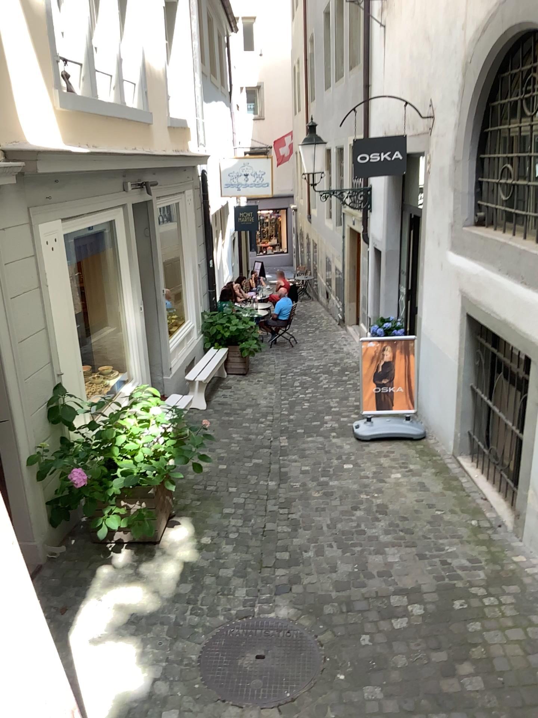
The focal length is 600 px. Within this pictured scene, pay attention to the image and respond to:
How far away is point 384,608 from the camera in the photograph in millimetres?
3775

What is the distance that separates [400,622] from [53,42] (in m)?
4.79

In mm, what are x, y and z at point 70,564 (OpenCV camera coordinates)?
(-1432, 1480, 4277)

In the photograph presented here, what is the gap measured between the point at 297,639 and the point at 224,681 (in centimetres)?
52

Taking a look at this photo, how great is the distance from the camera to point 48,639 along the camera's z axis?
2365 millimetres

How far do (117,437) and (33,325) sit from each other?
39.1 inches

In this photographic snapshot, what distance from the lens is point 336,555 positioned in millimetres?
4422

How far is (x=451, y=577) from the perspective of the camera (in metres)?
4.00

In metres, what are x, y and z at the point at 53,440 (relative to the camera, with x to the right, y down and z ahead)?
(-1.62, 0.62, 4.46)

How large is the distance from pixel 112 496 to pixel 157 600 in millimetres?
916

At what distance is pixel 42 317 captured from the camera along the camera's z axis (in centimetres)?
430

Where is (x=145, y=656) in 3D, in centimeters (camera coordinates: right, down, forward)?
(-73, 174, 348)

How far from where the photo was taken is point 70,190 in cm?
478

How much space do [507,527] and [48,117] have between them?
4593 mm

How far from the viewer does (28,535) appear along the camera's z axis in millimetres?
4195

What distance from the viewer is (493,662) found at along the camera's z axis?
3230 mm

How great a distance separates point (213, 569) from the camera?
14.1ft
